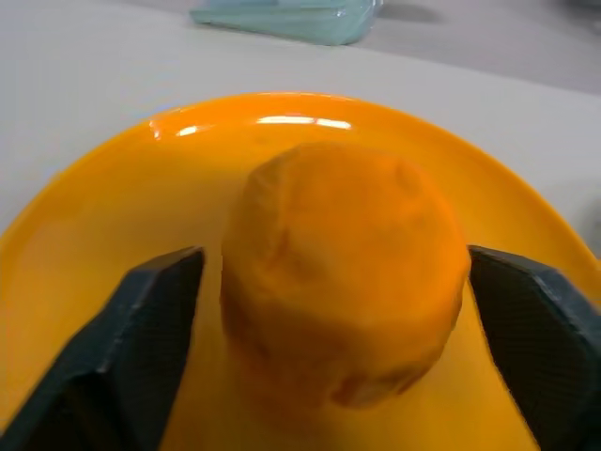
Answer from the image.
**Question:** Quick one: depth of the yellow-orange chunk at (x=342, y=282) (centimeters)? A rough figure will do. Format: JSON
**Answer:** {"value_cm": 7}

**Question:** Quick one: depth of the surface at (x=475, y=186) (centimeters)? A rough figure will do. Format: JSON
**Answer:** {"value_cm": 17}

**Question:** Quick one: depth of the surface at (x=296, y=263) (centimeters)? A rough figure will do. Format: JSON
**Answer:** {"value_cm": 7}

**Question:** Quick one: depth of the surface at (x=509, y=274) (centimeters)? A rough figure will do. Format: JSON
**Answer:** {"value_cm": 8}

